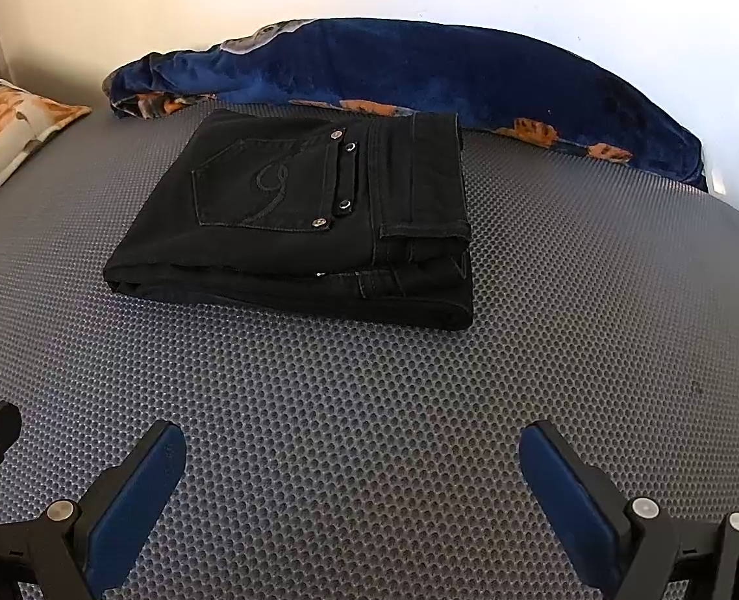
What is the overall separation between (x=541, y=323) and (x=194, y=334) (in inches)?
8.88

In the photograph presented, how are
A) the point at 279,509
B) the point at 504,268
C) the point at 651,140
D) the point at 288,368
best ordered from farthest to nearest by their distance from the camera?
the point at 651,140
the point at 504,268
the point at 288,368
the point at 279,509

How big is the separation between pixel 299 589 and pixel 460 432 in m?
0.12

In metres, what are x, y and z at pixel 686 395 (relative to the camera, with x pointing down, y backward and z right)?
(0.065, -0.209, 0.224)

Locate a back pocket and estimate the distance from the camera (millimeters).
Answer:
(259, 186), 291 millimeters

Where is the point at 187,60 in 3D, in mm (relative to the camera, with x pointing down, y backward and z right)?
(-310, -407, -230)

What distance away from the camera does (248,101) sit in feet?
1.44

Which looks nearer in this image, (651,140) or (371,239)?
(371,239)

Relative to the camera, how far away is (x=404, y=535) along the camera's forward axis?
16.5 cm

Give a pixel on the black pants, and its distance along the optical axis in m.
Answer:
(304, 231), 0.254 m

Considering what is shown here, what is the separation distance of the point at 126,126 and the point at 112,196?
0.19m

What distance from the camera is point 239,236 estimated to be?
0.826 feet

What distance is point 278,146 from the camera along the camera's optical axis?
12.73 inches

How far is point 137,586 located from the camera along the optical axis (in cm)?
13.7

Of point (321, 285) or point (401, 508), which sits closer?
point (401, 508)

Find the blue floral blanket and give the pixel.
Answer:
[421,76]

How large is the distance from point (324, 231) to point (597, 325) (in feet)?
0.65

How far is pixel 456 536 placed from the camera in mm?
164

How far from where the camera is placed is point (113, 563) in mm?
55

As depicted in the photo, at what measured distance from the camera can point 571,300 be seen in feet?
0.85
